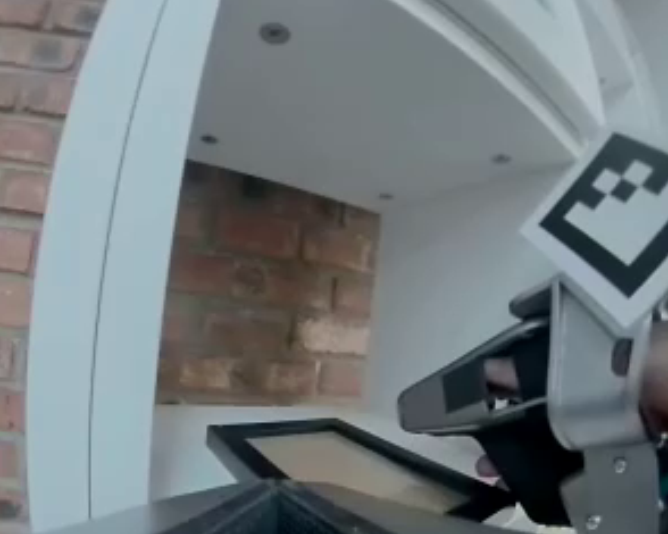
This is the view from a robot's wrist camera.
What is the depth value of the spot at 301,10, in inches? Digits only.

5.5

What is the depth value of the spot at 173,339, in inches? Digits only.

13.6

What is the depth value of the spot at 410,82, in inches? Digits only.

7.4

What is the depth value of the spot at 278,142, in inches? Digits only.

10.3

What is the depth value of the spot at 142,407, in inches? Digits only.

2.6

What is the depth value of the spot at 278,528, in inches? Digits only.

3.4

